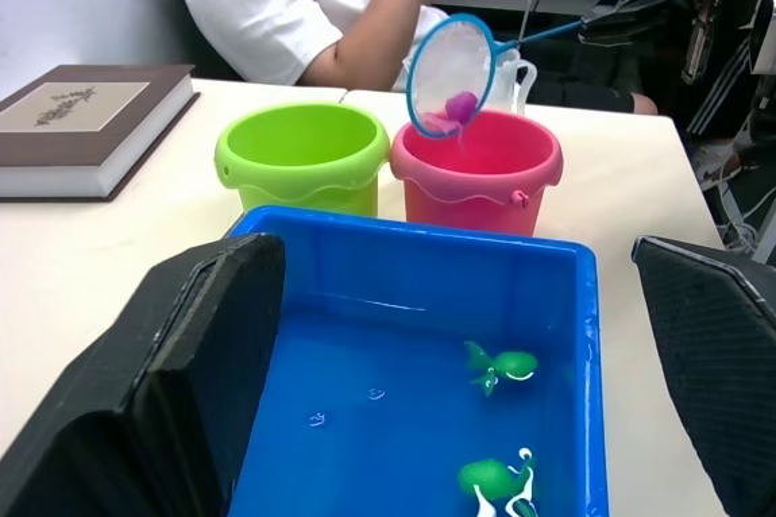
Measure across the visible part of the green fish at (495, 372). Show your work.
Real size ≈ 3.5 cm
Edges: (469, 367), (528, 379)
Size in the image = √((528 − 469)² + (379 − 367)²) = 60 px
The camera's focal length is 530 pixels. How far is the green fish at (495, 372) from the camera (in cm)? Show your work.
Depth = focal length × real size / size in the image = 530 × 3.5 / 60 = 30.9 cm
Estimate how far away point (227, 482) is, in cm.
7.0
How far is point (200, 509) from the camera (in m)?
0.068
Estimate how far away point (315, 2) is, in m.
0.856
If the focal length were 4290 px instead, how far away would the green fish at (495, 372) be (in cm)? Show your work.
Depth = focal length × real size / size in the image = 4290 × 3.5 / 60 = 250.2 cm
